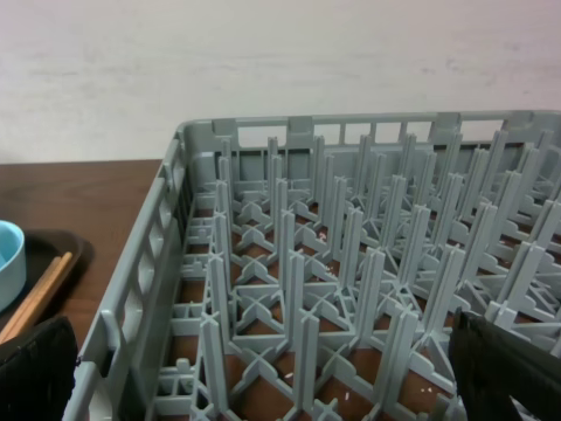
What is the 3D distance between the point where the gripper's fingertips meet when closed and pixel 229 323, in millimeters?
211

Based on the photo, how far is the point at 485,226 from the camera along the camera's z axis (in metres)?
0.329

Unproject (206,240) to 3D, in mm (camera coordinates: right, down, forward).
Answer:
(-79, 32, 398)

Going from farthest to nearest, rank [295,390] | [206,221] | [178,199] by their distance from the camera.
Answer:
[206,221] > [178,199] > [295,390]

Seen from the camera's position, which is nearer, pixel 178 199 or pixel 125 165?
pixel 178 199

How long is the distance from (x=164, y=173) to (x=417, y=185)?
0.278 m

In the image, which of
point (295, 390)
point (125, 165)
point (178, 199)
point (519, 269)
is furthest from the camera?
point (125, 165)

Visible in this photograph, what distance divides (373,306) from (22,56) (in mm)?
563

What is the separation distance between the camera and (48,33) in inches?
19.41

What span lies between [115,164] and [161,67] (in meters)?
0.170

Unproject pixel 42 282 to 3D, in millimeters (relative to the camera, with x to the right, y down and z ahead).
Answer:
(-218, 66, 332)

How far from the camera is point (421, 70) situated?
553 millimetres

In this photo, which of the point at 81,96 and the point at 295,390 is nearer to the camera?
the point at 295,390

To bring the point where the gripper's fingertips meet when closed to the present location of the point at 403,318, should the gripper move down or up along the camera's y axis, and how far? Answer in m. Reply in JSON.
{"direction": "down", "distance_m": 0.027}

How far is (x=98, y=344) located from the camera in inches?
7.31

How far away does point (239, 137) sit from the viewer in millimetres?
500

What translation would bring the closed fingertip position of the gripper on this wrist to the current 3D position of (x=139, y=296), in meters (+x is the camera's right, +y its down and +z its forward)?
(-0.085, 0.022, 0.147)

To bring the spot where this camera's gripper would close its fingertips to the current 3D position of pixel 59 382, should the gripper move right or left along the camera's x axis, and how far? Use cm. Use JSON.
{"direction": "left", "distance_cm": 4.6}

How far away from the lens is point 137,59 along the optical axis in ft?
1.702

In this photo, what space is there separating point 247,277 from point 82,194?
11.78 inches

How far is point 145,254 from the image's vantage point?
267mm

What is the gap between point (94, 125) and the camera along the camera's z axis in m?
0.562

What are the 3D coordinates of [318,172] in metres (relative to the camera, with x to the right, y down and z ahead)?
(0.046, -0.046, 0.469)

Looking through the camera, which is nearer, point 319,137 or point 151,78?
point 319,137

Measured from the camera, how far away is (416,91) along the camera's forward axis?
0.568m

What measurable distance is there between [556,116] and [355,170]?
258 mm

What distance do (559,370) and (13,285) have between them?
0.377 m
